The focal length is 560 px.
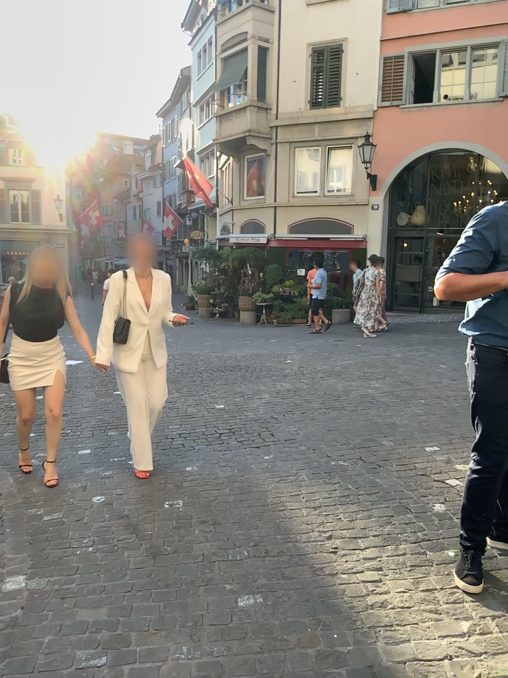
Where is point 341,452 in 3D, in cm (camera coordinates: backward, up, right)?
(-421, -91, 66)

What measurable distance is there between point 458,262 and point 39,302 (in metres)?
2.57

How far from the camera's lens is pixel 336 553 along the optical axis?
2.72 meters

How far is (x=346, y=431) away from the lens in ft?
15.5

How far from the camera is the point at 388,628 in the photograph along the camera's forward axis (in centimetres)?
211

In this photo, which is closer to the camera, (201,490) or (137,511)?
(137,511)

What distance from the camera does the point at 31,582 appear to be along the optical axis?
2514 mm

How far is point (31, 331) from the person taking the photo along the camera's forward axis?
12.0ft

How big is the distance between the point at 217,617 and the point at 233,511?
3.42 ft

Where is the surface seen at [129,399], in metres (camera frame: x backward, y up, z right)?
(-3.80, -0.46, -0.83)

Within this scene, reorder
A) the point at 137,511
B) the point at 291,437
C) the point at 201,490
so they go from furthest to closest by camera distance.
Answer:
the point at 291,437 > the point at 201,490 > the point at 137,511

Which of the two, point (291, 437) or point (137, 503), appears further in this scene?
point (291, 437)

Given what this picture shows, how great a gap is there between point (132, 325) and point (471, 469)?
229 cm

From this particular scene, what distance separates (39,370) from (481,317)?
2.72m

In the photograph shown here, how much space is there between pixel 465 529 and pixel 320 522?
86 centimetres

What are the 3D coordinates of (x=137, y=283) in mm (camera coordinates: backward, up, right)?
(-3717, 317, -761)

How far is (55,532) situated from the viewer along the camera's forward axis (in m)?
3.05

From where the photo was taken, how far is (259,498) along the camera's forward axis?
3439 millimetres

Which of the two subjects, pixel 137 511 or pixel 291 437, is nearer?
pixel 137 511

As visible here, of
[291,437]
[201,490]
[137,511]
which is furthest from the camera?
[291,437]

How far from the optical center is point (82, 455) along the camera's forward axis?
436cm

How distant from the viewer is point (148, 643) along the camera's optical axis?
205 centimetres

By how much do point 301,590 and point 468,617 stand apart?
26.1 inches
